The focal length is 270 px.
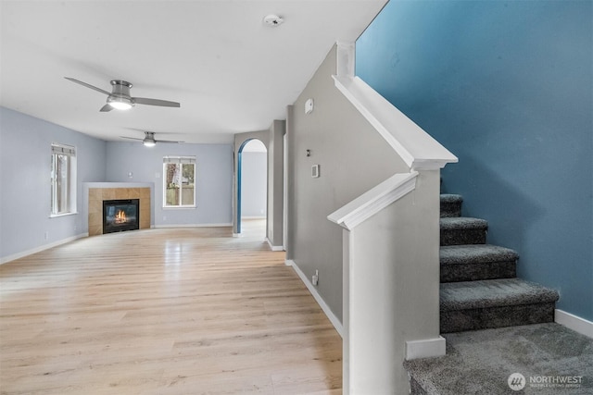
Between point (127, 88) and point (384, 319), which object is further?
point (127, 88)

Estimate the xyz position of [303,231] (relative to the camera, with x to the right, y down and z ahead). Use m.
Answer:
(0.09, 0.44, 3.52)

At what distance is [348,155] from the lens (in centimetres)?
218

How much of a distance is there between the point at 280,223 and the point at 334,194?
2.94 meters

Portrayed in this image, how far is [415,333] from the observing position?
140cm

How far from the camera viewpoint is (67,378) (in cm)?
174

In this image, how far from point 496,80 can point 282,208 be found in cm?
386

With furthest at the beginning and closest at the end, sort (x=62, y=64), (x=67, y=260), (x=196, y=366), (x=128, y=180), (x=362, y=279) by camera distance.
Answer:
(x=128, y=180), (x=67, y=260), (x=62, y=64), (x=196, y=366), (x=362, y=279)

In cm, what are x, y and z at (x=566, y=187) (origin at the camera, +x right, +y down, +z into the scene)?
(163, -6, 165)

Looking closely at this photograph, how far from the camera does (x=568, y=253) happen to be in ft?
5.36

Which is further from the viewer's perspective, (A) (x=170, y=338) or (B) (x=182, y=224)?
(B) (x=182, y=224)

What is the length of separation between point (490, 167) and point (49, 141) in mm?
7115

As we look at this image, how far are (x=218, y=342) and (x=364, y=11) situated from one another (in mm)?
2697

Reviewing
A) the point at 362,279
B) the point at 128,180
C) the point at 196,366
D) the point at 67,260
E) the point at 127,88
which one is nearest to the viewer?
the point at 362,279

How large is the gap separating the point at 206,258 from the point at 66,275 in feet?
6.13

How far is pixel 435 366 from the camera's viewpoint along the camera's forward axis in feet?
4.31

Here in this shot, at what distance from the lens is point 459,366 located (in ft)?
4.30

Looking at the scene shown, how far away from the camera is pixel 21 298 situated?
3.00 metres

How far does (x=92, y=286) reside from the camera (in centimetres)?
337

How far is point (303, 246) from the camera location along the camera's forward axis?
3.56 metres

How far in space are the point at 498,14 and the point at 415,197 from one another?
186 cm

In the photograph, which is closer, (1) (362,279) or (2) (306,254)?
(1) (362,279)

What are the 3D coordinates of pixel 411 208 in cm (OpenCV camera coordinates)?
(58, 6, 137)
